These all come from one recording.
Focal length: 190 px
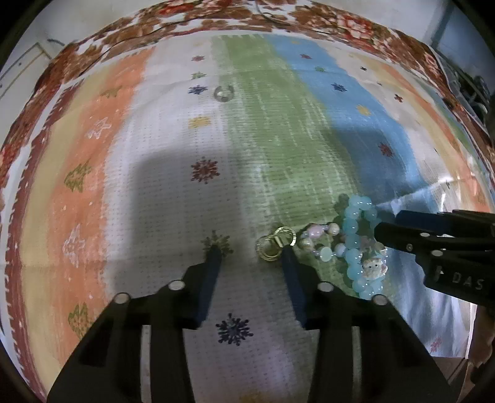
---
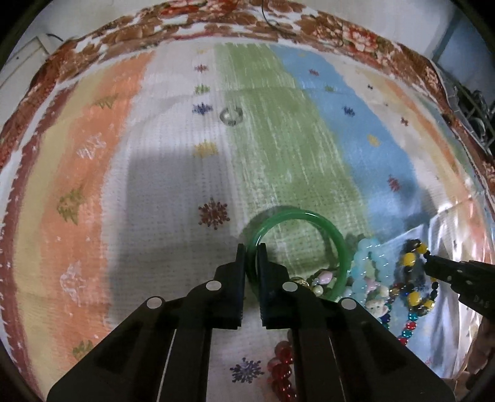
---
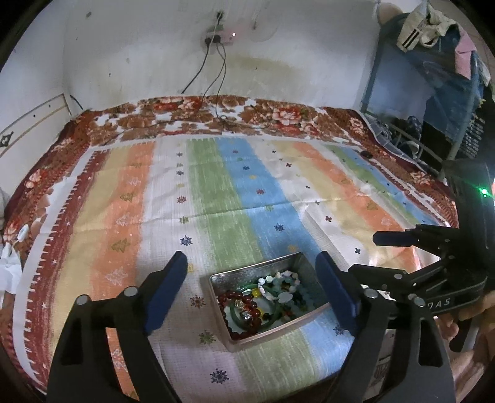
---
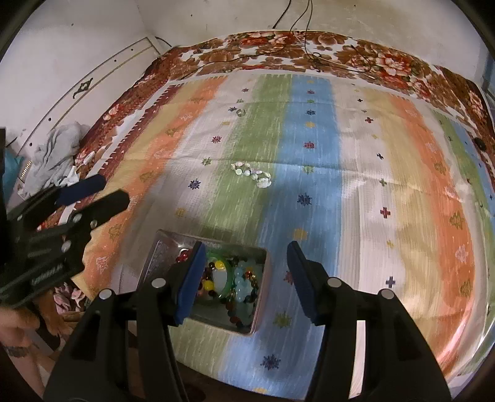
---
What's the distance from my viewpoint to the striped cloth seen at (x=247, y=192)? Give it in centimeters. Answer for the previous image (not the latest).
46.8 cm
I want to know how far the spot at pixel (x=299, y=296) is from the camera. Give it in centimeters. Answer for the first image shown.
7.8 cm
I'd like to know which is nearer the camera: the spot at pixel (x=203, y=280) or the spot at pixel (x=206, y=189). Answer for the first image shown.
the spot at pixel (x=203, y=280)
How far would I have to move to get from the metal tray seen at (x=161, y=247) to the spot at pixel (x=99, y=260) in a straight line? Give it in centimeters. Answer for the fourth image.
18.6 cm
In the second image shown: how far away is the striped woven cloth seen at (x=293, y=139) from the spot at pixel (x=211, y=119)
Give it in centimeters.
8.5 cm
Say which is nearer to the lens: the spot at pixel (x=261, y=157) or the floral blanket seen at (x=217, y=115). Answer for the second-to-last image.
the spot at pixel (x=261, y=157)
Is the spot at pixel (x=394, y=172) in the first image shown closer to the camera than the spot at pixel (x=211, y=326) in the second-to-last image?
yep
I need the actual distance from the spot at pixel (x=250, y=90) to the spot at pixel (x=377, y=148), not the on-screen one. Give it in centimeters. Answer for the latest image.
37.8 cm
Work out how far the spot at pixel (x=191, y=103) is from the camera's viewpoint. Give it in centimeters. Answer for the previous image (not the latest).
90.7 cm
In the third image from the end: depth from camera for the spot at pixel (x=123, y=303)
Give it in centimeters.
9.7 cm
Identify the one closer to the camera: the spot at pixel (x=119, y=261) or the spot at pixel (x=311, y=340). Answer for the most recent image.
the spot at pixel (x=311, y=340)
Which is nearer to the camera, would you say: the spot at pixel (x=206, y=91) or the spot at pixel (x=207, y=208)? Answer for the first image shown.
the spot at pixel (x=207, y=208)
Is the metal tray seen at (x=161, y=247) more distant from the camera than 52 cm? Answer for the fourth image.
nope
